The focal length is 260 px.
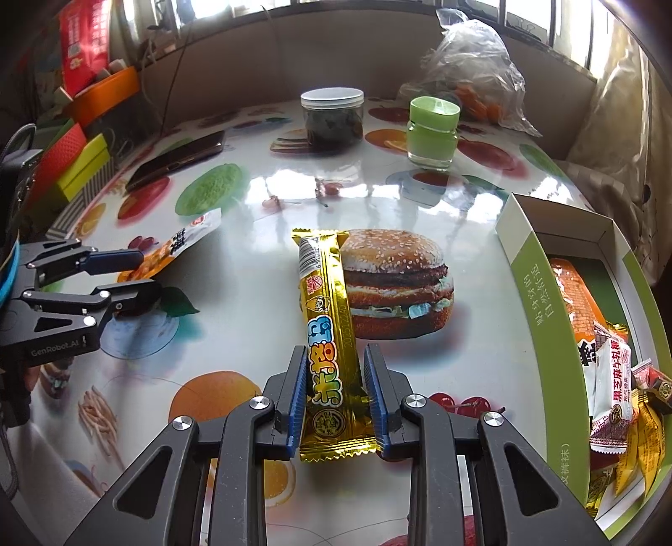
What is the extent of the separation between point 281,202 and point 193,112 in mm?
469

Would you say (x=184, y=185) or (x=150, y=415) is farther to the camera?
(x=184, y=185)

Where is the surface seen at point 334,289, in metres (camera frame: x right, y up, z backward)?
(0.000, -0.002, -0.125)

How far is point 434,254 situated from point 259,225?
0.130 m

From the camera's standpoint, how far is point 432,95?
12.24 inches

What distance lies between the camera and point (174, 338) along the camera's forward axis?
0.140 metres

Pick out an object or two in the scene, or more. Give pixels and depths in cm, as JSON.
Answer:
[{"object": "glossy fruit-print worktop", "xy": [252, 234], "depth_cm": 18.5}, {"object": "long gold-wrapped snack bar", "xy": [330, 336], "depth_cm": 11.0}]

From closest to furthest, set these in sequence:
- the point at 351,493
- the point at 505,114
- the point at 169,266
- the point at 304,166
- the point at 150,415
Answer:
1. the point at 351,493
2. the point at 150,415
3. the point at 169,266
4. the point at 304,166
5. the point at 505,114

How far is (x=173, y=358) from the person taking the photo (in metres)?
0.132

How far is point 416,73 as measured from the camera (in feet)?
0.995

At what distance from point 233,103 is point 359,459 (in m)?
0.613

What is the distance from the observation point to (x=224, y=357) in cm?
13.2

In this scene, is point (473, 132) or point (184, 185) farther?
point (473, 132)

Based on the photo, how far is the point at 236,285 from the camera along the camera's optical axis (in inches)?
6.29

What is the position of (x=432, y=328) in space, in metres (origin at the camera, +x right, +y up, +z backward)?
(0.054, -0.023, -0.134)

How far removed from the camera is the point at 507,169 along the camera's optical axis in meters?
0.231

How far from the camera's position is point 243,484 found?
0.045 metres

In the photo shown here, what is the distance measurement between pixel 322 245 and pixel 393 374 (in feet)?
0.258
